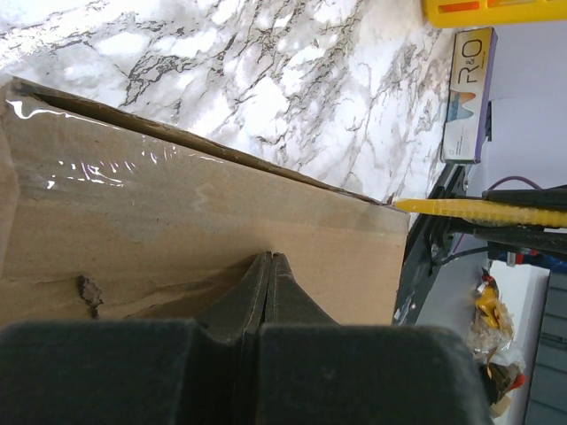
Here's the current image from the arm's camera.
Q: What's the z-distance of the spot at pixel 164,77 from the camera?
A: 16.7 cm
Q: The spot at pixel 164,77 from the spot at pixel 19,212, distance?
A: 10.2 cm
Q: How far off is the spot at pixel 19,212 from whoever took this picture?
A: 9.0 cm
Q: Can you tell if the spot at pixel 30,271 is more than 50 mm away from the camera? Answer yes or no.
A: yes
